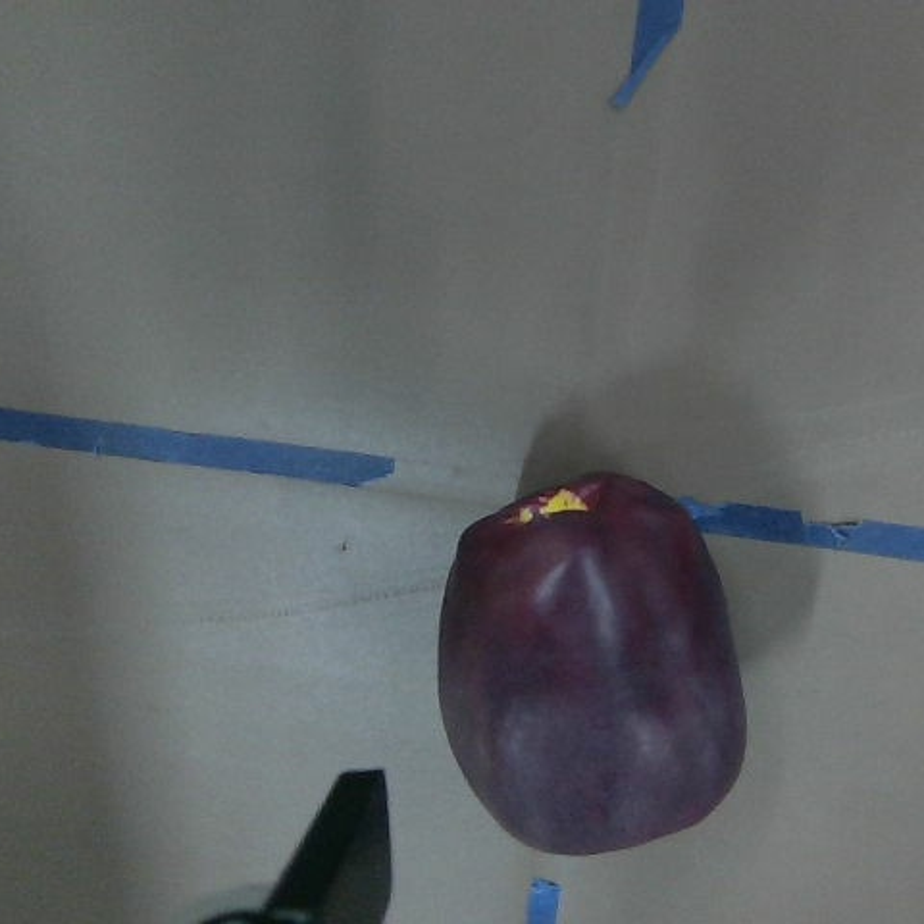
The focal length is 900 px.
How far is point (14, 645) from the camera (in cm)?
27.5
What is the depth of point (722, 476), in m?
0.23
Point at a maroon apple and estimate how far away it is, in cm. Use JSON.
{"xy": [591, 693], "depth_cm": 19.4}
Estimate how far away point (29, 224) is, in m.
0.23
